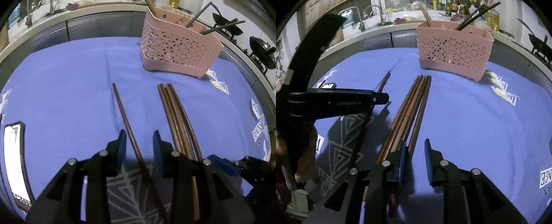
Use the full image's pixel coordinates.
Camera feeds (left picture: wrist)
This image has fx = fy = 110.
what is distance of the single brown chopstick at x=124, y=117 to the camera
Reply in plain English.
The camera sees the single brown chopstick at x=124, y=117 at a depth of 139 millimeters.

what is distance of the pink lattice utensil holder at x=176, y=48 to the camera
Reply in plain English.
The camera sees the pink lattice utensil holder at x=176, y=48 at a depth of 156 millimeters.

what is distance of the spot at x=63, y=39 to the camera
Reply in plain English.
The camera sees the spot at x=63, y=39 at a depth of 335 millimeters.

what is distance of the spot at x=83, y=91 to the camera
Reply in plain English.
The camera sees the spot at x=83, y=91 at a depth of 150 millimeters.

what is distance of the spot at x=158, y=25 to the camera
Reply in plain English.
The camera sees the spot at x=158, y=25 at a depth of 120 millimeters.

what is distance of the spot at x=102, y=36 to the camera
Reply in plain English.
The camera sees the spot at x=102, y=36 at a depth of 465 millimeters.

